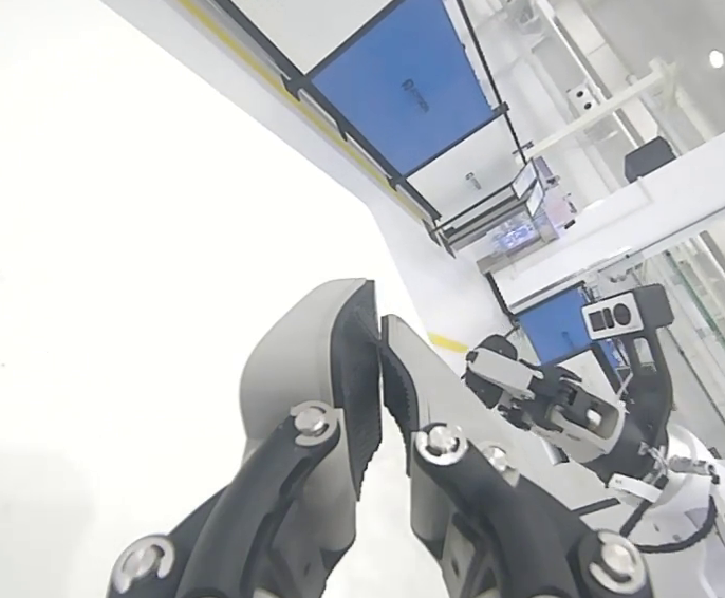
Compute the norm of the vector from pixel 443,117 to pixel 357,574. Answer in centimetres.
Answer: 250
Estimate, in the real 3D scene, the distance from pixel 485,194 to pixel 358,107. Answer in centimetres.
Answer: 119
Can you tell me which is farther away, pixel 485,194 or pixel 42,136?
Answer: pixel 485,194
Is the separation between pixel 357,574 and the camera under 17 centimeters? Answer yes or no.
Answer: no
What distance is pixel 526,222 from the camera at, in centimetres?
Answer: 329
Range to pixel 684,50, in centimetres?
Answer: 397
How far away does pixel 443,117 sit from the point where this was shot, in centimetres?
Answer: 250
